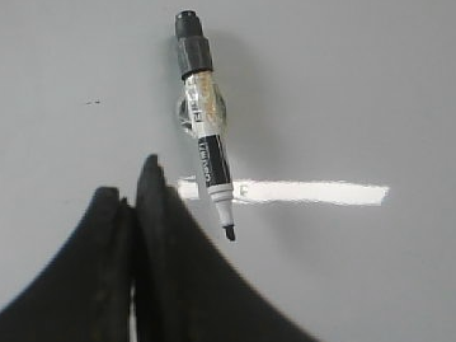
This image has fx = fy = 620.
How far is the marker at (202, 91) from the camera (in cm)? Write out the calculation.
Physical size ≈ 13.6 cm
Endpoints: (187, 10), (230, 239)
Size in the image = √((230 - 187)² + (239 - 10)²) = 233 px
Distance = focal length · physical size / size in the image = 620 · 13.6 / 233 = 36.2 cm
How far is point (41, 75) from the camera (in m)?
0.389
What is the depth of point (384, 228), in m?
0.368
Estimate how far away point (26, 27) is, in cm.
39.5
